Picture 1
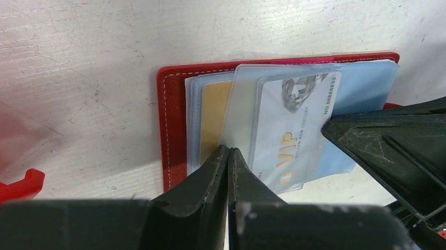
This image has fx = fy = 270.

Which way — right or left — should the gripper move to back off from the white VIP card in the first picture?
left
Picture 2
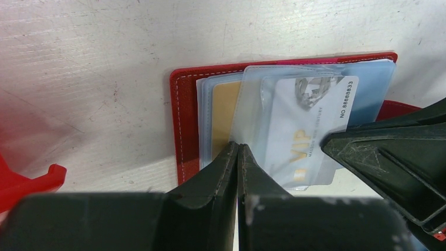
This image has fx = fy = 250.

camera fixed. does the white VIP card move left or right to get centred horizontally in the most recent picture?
left
